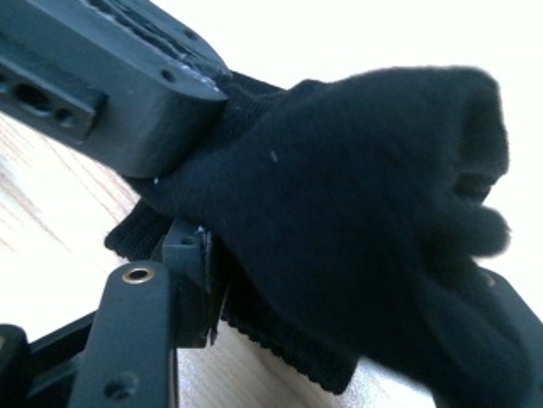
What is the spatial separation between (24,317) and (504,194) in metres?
0.17

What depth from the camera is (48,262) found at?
0.12 metres

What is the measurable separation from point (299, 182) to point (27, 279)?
102mm

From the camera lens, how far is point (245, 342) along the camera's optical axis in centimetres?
10.4

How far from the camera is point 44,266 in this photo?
116 millimetres

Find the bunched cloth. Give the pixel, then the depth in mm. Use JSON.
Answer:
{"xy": [370, 186], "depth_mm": 54}

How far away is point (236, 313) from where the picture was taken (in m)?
0.09

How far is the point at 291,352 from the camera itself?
91mm

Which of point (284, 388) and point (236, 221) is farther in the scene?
point (284, 388)

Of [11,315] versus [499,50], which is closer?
[11,315]

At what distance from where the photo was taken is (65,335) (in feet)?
0.22

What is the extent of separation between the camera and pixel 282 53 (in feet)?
0.55

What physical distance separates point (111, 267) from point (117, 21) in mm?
78

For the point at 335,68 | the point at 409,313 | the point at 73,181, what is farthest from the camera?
the point at 335,68

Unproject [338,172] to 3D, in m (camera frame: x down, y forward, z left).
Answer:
(-0.005, 0.055, -0.010)

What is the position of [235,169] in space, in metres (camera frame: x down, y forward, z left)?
(-0.006, 0.065, 0.006)

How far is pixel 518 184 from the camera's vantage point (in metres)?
0.14
